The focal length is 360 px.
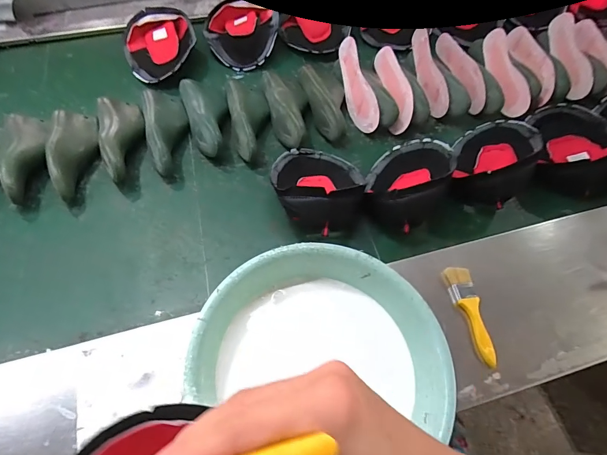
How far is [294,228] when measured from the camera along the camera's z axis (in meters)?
0.675

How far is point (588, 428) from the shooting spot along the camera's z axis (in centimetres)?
110.0

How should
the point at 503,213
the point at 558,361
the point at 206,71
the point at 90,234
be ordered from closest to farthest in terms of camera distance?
the point at 558,361, the point at 90,234, the point at 503,213, the point at 206,71

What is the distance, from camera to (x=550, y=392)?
1188 mm

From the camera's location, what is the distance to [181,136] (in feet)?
2.454

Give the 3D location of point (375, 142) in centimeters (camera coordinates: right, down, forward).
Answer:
(15.3, -18.3, 79.2)

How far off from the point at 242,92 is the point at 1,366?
63.6 cm

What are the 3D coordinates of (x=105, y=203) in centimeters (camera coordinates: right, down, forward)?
(-37.8, -4.6, 68.1)

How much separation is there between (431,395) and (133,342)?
1.384ft

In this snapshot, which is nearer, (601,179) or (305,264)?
(305,264)

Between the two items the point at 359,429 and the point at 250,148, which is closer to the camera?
the point at 359,429

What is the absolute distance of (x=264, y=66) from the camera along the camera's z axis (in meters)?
0.886

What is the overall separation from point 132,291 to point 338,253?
0.343 meters

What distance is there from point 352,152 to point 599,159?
469mm

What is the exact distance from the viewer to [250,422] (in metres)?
0.154

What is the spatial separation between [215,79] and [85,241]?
0.478 m

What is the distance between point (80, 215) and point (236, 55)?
1.713 feet

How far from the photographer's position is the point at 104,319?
56.7 cm

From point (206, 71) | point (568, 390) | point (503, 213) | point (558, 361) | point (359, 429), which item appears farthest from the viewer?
point (568, 390)

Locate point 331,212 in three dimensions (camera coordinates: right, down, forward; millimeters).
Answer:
(46, -26, 603)

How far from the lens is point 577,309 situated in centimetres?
59.9

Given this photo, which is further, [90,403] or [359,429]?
[90,403]

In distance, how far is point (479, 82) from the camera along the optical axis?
2.720 ft
